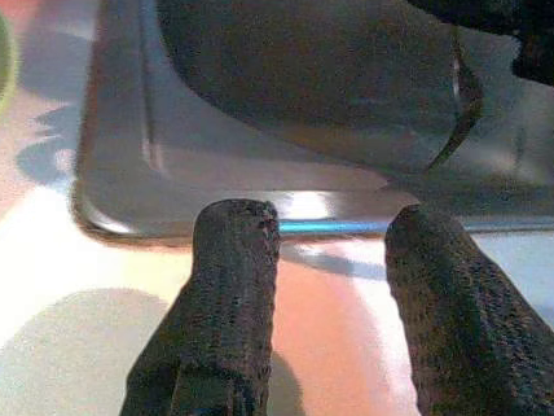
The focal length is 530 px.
The point at (413, 123) from the point at (55, 201), distance? (Unit: inches) Roughly is fine.

18 inches

please estimate depth for the point at (457, 302)
(Unit: inches) Roughly is fine.

3 inches

How far are the point at (12, 358) and the point at (187, 196) from each other? (Unit: inches) Roughly is fine.

3 inches

